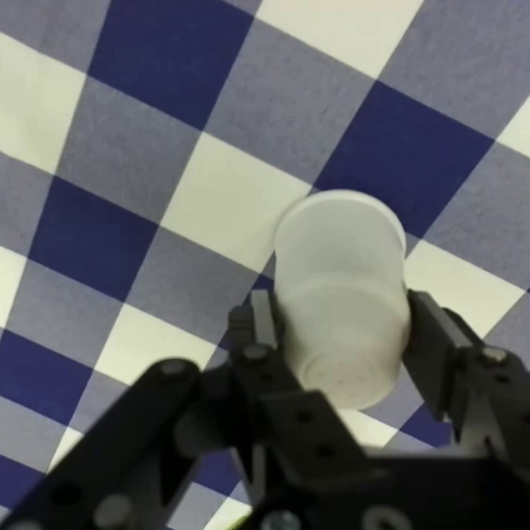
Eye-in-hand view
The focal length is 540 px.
(1) How wide does the hand have to open to take the salt cellar (inches)?
Solution: 1.4 in
(2) What is the distance between the camera and the salt cellar (inches)?
Solution: 5.9 in
